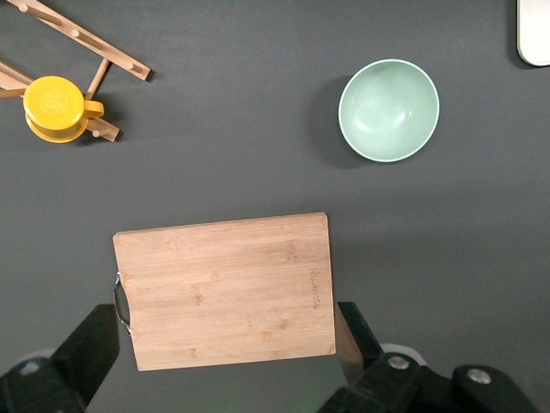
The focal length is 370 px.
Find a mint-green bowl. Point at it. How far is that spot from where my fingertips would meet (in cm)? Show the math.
Where the fingertips would meet: pixel (227, 326), depth ~ 16.4 cm
Mint-green bowl: pixel (388, 108), depth ~ 53.6 cm
Forward = object depth - fingertip depth = 53.6 - 16.4 = 37.2 cm
Right of the fingertips ~ 20.8 cm
Down from the fingertips ~ -17.3 cm
Distance = sqrt(forward**2 + right**2 + down**2) = sqrt(37.2**2 + 20.8**2 + (-17.3)**2) = 46.0 cm
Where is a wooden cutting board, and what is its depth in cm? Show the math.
Pixel: (222, 292)
Opposite edges: (128, 302), (330, 283)
Span in the image = sqrt((330 - 128)**2 + (302 - 283)**2) = 203 px
Actual span ~ 32.4 cm
Distance = focal length * actual span / span in the image = 370 * 32.4 / 203 = 59.1 cm
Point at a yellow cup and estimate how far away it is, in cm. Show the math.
Pixel: (59, 113)
Opposite edges: (26, 89), (84, 129)
Span in the image = sqrt((84 - 26)**2 + (129 - 89)**2) = 70 px
Actual span ~ 8.6 cm
Distance = focal length * actual span / span in the image = 370 * 8.6 / 70 = 45.5 cm
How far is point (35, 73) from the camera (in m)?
0.544
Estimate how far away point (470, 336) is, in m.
0.617
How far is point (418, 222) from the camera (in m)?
0.582
